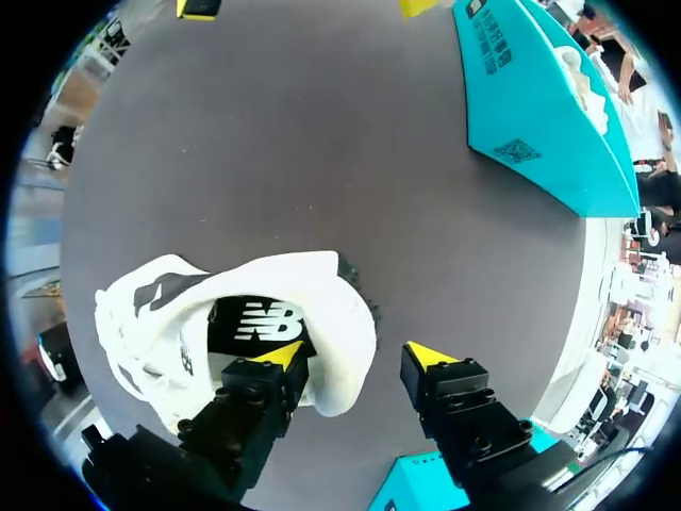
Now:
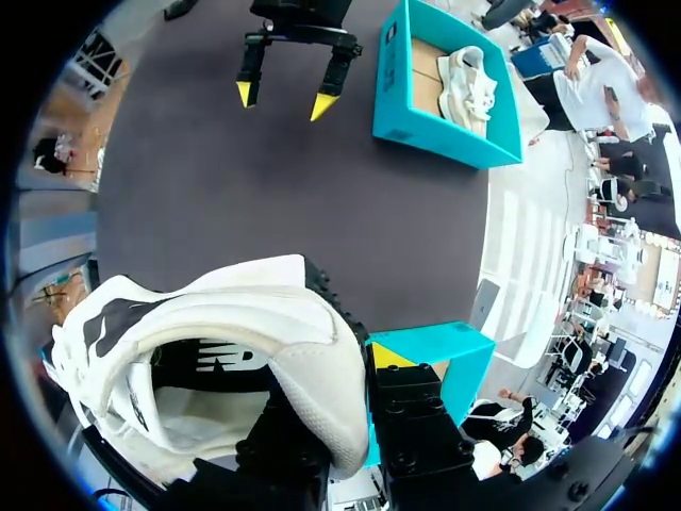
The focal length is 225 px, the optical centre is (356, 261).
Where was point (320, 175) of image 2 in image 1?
[374, 212]
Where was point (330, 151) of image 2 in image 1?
[394, 165]
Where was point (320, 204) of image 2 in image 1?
[369, 276]
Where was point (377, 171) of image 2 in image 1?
[475, 215]
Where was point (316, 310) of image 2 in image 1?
moved
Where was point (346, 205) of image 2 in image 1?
[419, 279]
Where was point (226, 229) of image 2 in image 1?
hidden
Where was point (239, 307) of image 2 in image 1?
moved
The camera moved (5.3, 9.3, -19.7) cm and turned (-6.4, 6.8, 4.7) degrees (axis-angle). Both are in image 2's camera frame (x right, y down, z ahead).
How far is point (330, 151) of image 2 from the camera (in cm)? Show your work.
Same point in image 1: (394, 165)
Lens distortion: too large to triangulate
Depth by eye: about 37.7 cm
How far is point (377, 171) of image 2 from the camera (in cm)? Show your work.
Same point in image 1: (475, 215)
Lens distortion: too large to triangulate
Depth by eye: about 40.9 cm
